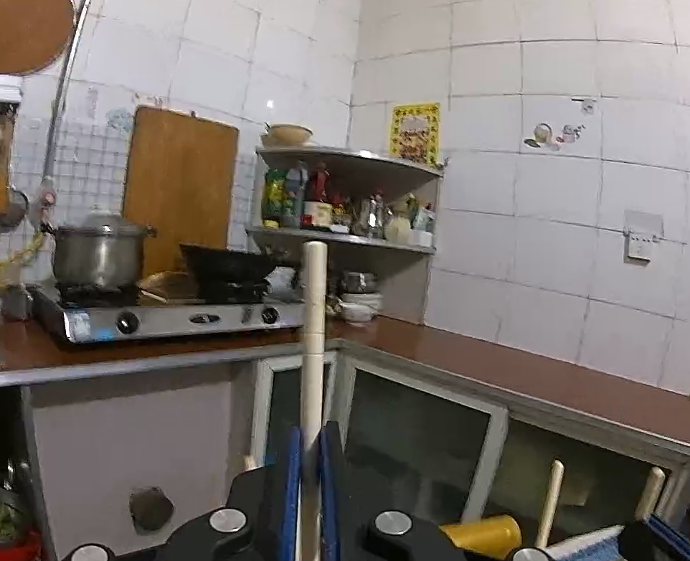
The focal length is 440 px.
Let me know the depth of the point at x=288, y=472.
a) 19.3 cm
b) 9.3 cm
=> b) 9.3 cm
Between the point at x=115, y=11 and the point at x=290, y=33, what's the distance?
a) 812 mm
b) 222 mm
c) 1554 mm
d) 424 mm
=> a) 812 mm
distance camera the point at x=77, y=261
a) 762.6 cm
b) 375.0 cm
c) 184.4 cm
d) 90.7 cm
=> d) 90.7 cm
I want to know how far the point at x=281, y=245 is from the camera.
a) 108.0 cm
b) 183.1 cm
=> b) 183.1 cm
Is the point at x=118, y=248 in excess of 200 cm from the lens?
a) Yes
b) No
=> b) No
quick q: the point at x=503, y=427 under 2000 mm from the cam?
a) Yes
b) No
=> a) Yes
